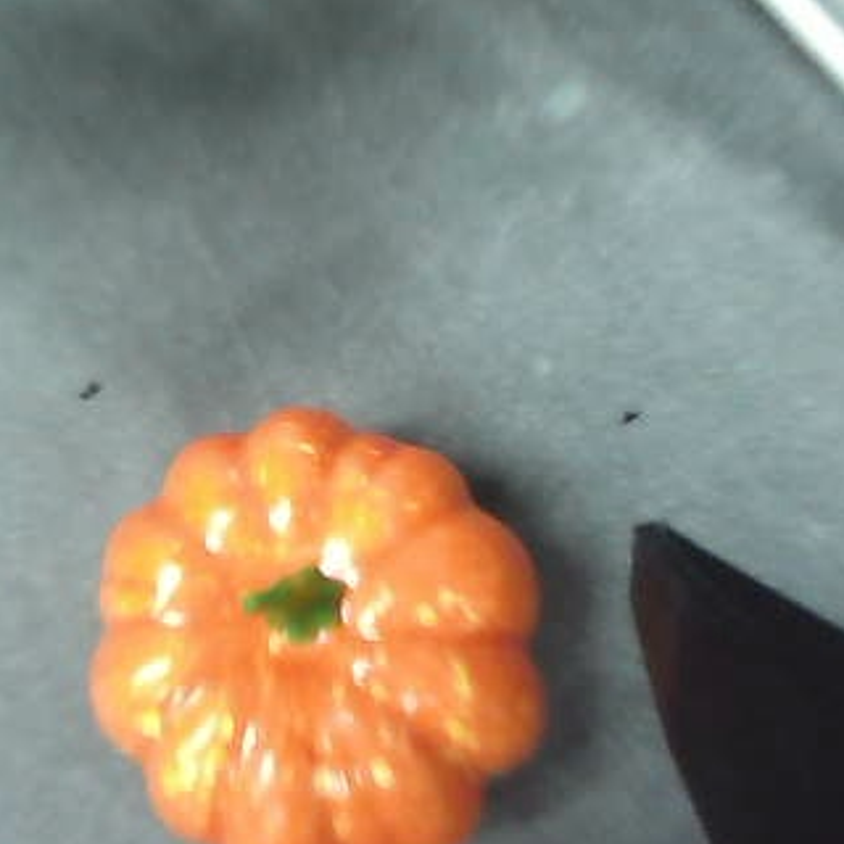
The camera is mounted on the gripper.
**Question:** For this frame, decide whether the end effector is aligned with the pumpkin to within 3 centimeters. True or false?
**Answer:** False.

